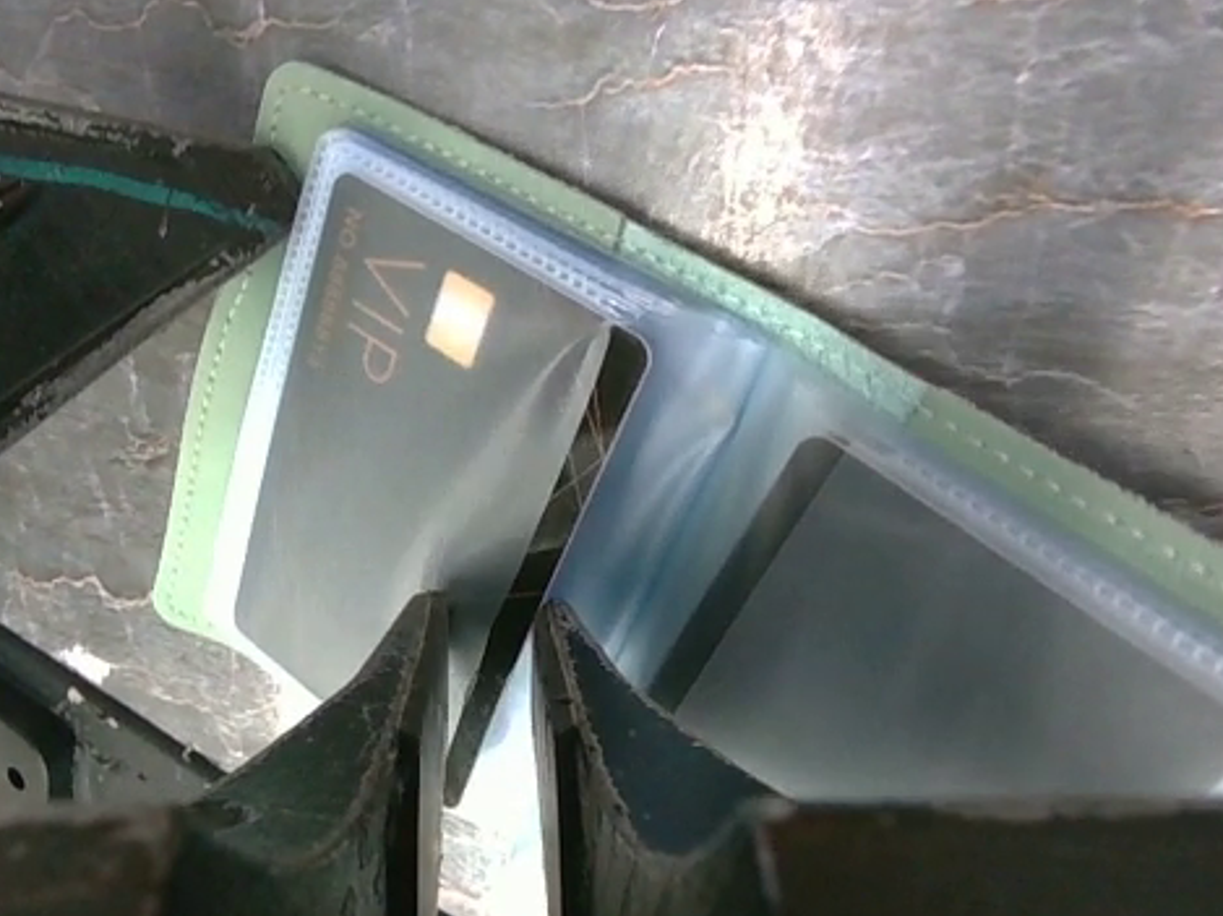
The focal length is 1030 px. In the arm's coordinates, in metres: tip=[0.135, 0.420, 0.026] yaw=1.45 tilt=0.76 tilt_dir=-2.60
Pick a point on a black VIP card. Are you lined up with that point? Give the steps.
Black VIP card: at (444, 371)
Going straight down, the gripper lands at: (486, 620)
Offset right in the image: about -0.006 m
Offset up in the image: about 0.036 m
Image right, in the arm's axes = (cos(yaw), sin(yaw)) = (cos(1.45), sin(1.45)) = (0.121, 0.993)
Image up, in the arm's axes = (-sin(yaw), cos(yaw)) = (-0.993, 0.121)
Move = offset right * image right + offset up * image up = -0.006 * (0.121, 0.993) + 0.036 * (-0.993, 0.121) = (-0.036, -0.002) m
New position = tip + move = (0.135, 0.420) + (-0.036, -0.002) = (0.099, 0.418) m
Length of the move = sqrt((-0.036)^2 + (-0.002)^2) = 0.036 m
Lined up (within 0.02 m)? 0.036 >= 0.02, so no
